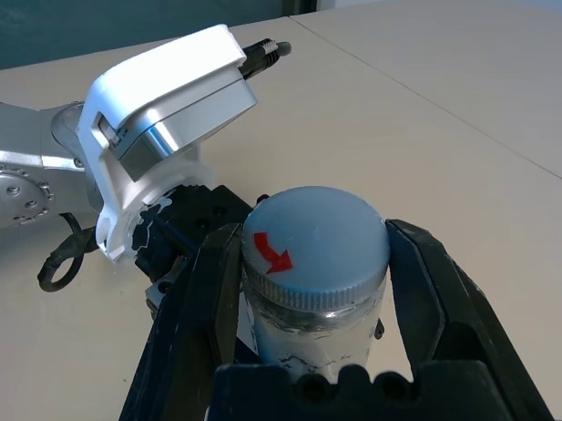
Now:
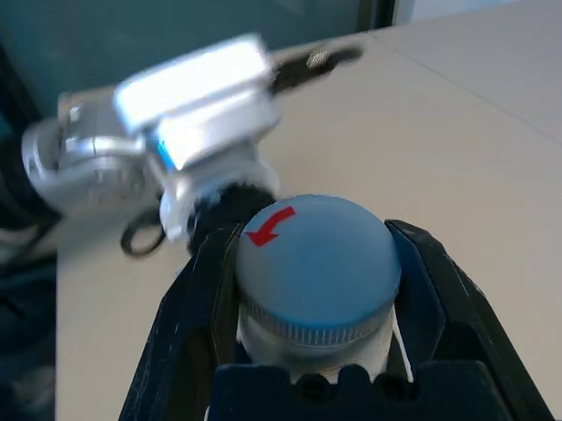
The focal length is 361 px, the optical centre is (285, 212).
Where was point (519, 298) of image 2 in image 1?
hidden
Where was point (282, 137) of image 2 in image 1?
hidden
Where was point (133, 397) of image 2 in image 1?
on the gripper
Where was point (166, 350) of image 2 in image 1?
on the gripper
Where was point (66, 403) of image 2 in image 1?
out of view
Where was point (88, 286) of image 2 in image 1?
out of view
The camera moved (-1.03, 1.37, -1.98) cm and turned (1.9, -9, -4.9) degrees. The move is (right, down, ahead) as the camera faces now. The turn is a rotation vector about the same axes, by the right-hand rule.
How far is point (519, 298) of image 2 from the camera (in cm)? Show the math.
In image 1: hidden, so can't triangulate
Depth ≈ 28.8 cm
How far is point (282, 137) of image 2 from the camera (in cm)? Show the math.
In image 1: hidden, so can't triangulate
Depth ≈ 47.8 cm
